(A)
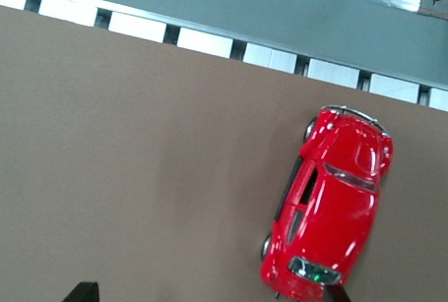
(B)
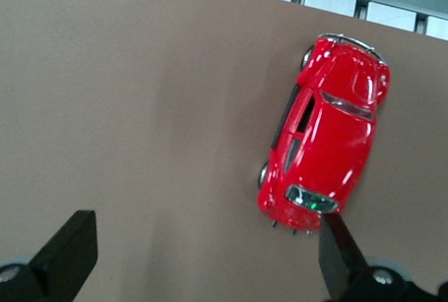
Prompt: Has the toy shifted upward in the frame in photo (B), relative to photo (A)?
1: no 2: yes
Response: 2: yes

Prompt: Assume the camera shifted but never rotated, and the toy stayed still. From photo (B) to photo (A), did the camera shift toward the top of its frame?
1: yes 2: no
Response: 1: yes

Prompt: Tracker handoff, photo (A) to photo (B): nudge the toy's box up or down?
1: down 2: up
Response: 2: up

